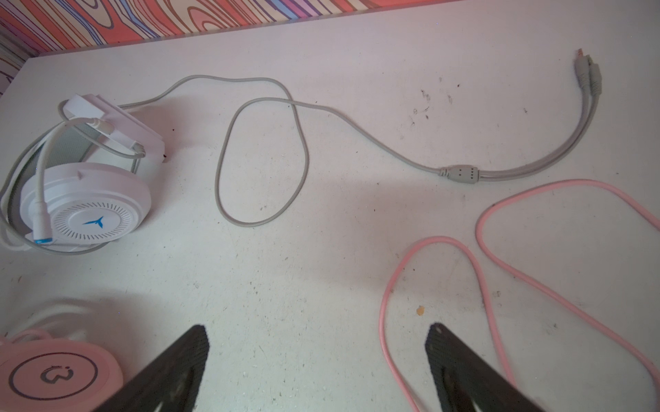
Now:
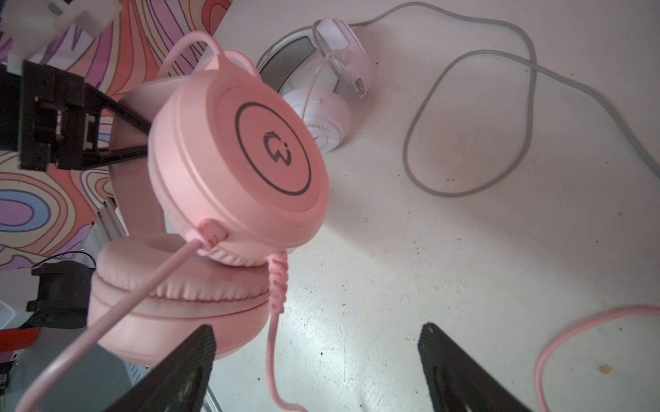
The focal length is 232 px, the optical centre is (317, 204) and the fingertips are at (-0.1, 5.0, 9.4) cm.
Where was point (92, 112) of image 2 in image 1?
out of view
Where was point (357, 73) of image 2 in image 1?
[130, 139]
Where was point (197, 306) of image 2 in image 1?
out of view
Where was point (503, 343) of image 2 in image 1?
[352, 338]
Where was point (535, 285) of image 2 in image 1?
[353, 268]
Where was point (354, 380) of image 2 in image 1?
out of view
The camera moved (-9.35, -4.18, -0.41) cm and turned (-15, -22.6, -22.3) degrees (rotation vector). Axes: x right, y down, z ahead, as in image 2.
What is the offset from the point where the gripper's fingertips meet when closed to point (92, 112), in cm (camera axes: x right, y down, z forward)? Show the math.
Match in image 1: out of view, so can't triangulate
Depth: about 19.3 cm
Right of the camera: about -18.7 cm
Down from the camera: about -7.3 cm
Offset = (right, down, depth) - fingertips = (-18.7, -7.3, 19.3) - (-0.1, 5.0, 9.4) = (-18.6, -12.3, 9.9) cm
Would the fingertips close on that exact spot? no
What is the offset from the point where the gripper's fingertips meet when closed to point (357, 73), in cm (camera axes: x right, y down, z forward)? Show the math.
Match in image 1: (130, 139)
Lens distortion: small
Without the rotation = (130, 139) rotated by (15, 22.6, 22.3) degrees = (278, 38)
Shift in x = 278 - 357 = -79 px
Pixels from centre = 278 - 317 = -39 px
Depth = (focal length * move right - pixels from centre * move ahead) / shift = (232 * (-9.35) - (-39) * (-0.41)) / (-79) = (-2169.2 - 15.99) / (-79) = -2185.19 / (-79) = 27.7 cm
Right of the camera: about 4.9 cm
Down from the camera: about -14.8 cm
Offset = (right, down, depth) - fingertips = (4.9, -14.8, 27.7) - (-0.1, 5.0, 9.4) = (5.0, -19.8, 18.3) cm
Would the fingertips close on that exact spot? no
